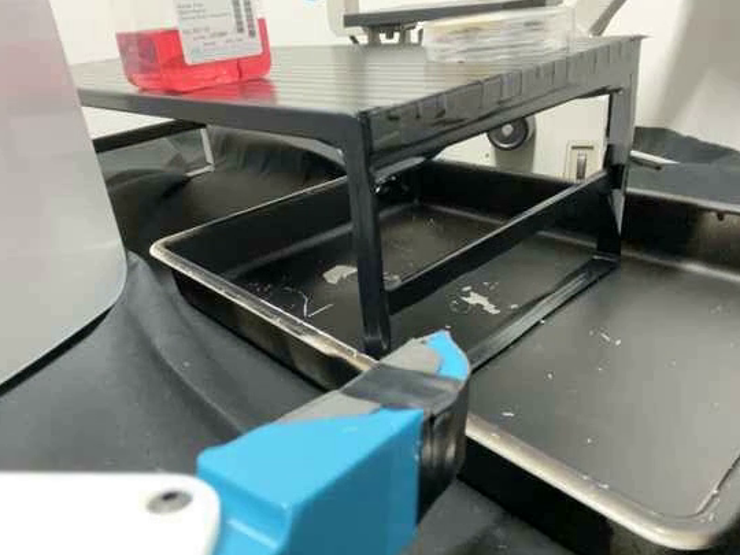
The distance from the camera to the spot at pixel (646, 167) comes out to 58.8cm.
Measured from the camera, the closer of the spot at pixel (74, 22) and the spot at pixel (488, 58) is the spot at pixel (488, 58).
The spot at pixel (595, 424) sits 27.5cm from the camera.
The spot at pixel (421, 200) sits 56.2cm from the camera.
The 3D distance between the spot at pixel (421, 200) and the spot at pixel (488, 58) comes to 23.5cm.
